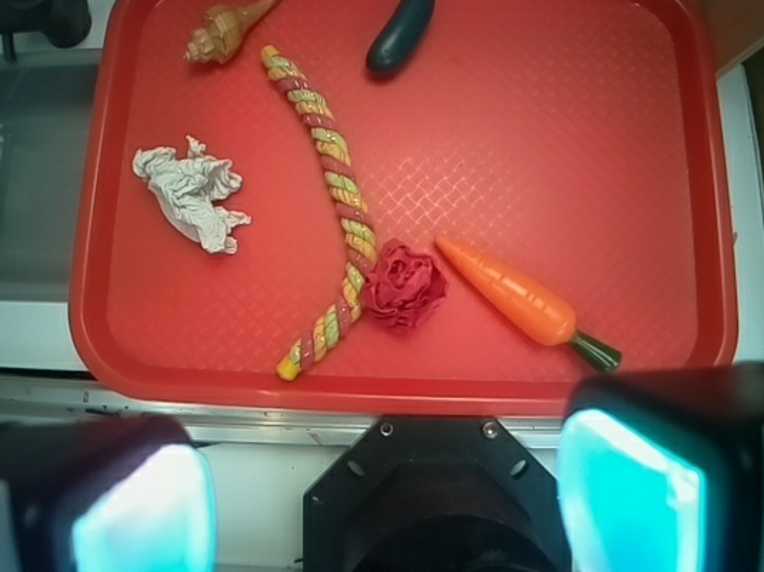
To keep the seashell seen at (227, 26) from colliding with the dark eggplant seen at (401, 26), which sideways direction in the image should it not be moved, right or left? Right.
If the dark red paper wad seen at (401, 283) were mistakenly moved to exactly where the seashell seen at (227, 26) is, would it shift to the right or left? Left.
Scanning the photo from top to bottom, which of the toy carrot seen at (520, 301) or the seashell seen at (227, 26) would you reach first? The seashell.
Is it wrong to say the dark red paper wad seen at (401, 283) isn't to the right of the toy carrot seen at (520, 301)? No.
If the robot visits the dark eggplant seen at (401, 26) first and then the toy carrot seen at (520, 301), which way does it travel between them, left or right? Right.
